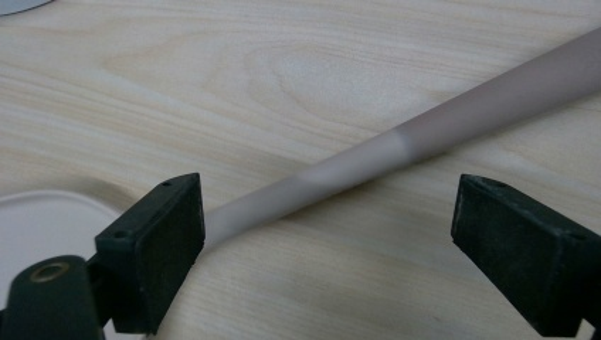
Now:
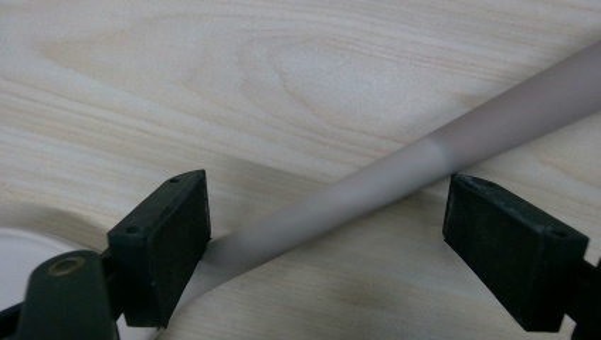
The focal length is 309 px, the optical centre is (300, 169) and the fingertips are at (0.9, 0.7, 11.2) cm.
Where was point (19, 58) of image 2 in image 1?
[85, 69]
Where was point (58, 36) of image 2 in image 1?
[113, 51]
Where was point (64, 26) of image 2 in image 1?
[117, 44]
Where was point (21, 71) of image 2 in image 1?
[86, 78]
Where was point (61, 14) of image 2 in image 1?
[116, 35]
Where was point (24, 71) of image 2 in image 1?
[88, 78]
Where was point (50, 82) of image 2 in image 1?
[105, 86]
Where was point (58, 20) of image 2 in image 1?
[114, 40]
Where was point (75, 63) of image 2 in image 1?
[123, 71]
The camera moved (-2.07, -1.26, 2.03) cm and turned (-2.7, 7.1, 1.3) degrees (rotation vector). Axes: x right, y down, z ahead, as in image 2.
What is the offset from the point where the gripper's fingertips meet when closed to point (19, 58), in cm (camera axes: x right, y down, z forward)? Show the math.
In image 1: (85, 69)
Lens distortion: small
Without the rotation = (85, 69) rotated by (2.7, -7.1, -1.3) degrees = (15, 47)
Shift in y = 47 - 58 = -11 px
Pixels from centre = 47 - 169 = -122 px
Depth = (focal length * move down - pixels from centre * move ahead) / shift = (309 * (-1.26) - (-122) * 2.03) / (-11) = (-389.34 - (-247.66)) / (-11) = -141.68 / (-11) = 12.9 cm
Right of the camera = (x - centre x) * depth / focal length = (19 - 300) * 12.9 / 309 = -11.7 cm
Down from the camera = (y - centre y) * depth / focal length = (58 - 169) * 12.9 / 309 = -4.6 cm
From the fingertips = (right, down, depth) - fingertips = (-11.7, -4.6, 12.9) - (0.9, 0.7, 11.2) = (-12.6, -5.3, 1.7) cm
Between the fingers? no
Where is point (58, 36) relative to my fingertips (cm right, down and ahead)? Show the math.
In image 1: (113, 51)
Lens distortion: small, but the shift is too small to rely on once the turn is undone
Estimated depth ≈ 11.8 cm
Right of the camera = (x - centre x) * depth / focal length = (58 - 300) * 11.8 / 309 = -9.2 cm
Down from the camera = (y - centre y) * depth / focal length = (36 - 169) * 11.8 / 309 = -5.1 cm
From the fingertips = (right, down, depth) - fingertips = (-9.2, -5.1, 11.8) - (0.9, 0.7, 11.2) = (-10.1, -5.8, 0.6) cm
Between the fingers? no
